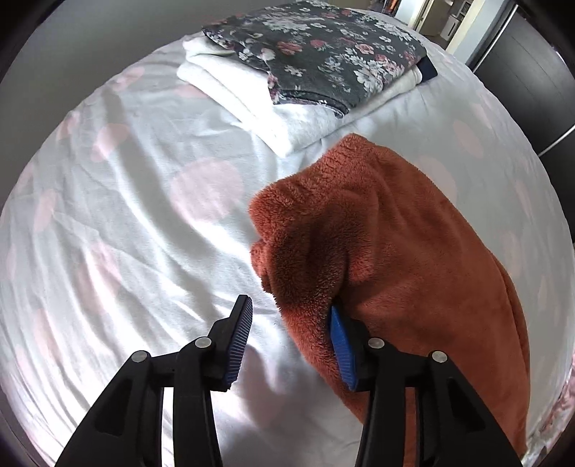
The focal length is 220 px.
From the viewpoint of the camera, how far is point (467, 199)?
0.245 metres

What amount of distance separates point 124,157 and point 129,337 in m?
0.219

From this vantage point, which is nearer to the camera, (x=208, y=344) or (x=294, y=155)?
(x=208, y=344)

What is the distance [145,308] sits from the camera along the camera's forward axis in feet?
0.587

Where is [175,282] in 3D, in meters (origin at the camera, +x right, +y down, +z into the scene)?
(-0.104, 0.037, 0.187)

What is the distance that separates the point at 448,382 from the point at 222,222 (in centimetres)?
20.5

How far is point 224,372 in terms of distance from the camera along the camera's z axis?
64 mm

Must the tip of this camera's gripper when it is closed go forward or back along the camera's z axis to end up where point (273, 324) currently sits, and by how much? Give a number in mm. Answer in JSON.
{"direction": "forward", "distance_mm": 52}

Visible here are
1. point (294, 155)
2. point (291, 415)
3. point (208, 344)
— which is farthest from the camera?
point (294, 155)

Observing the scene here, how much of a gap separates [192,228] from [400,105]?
333mm

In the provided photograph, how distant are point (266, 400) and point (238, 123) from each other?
0.298 m

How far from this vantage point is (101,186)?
0.677 ft

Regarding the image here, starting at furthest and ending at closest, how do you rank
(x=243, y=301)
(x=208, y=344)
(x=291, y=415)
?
(x=291, y=415)
(x=243, y=301)
(x=208, y=344)

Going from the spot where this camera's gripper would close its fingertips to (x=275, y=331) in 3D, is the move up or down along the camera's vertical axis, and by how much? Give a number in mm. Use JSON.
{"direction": "down", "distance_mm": 42}

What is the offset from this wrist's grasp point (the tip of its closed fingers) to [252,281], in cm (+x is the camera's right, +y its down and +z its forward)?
(-3.0, -0.1, 6.3)

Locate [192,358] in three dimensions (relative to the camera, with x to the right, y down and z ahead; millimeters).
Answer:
(-33, 41, 66)

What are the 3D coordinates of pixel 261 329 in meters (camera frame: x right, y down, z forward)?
(-0.022, 0.075, 0.182)

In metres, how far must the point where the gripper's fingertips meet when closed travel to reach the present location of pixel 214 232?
0.107

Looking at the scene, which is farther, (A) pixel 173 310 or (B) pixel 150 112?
(B) pixel 150 112

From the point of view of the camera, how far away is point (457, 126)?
0.281m

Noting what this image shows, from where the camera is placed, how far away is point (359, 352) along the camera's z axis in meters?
0.073

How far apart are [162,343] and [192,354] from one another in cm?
14.4

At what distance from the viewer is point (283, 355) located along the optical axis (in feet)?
0.581

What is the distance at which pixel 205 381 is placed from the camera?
5.9 cm

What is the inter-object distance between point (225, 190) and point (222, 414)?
0.732 feet

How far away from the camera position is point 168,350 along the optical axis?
17.0 centimetres

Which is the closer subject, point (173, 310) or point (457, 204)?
point (173, 310)
